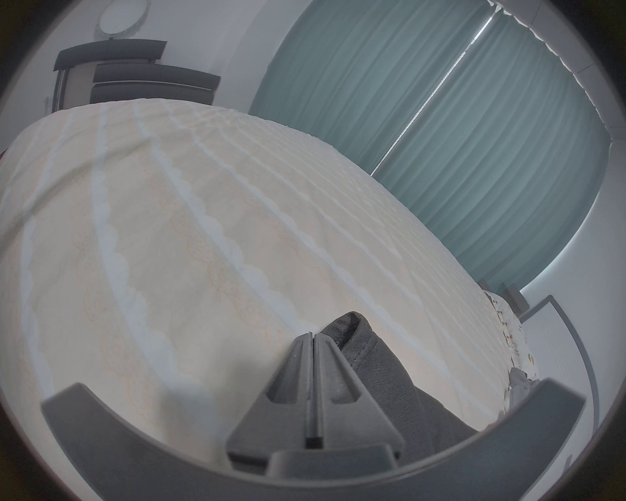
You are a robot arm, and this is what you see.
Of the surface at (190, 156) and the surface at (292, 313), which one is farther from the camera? The surface at (190, 156).
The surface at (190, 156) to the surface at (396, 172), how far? Approx. 139.4 centimeters.
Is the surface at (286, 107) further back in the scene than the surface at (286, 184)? Yep.
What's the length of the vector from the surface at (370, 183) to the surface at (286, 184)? Approx. 59.6 centimeters.
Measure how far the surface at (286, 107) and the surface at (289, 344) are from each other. Approx. 202.0 centimeters.
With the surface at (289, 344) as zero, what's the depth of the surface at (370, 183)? Approx. 62.0 centimeters.
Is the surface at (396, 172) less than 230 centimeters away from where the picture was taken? Yep.
